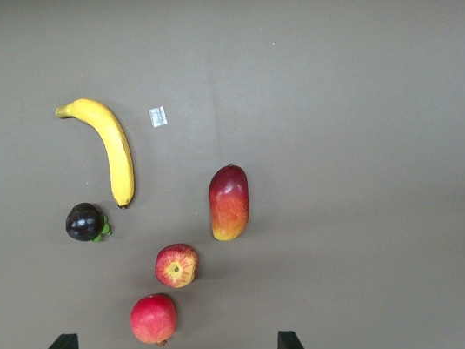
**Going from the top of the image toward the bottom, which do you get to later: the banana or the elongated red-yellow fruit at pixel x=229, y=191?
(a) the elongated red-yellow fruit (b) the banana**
a

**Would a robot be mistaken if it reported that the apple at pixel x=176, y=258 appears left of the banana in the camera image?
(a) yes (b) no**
a

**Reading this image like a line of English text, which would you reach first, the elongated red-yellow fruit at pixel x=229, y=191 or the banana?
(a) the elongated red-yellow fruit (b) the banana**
b

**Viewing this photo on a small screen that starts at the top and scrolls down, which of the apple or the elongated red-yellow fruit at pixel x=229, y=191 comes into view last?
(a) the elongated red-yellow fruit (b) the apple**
b

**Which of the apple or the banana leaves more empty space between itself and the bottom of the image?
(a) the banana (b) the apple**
a

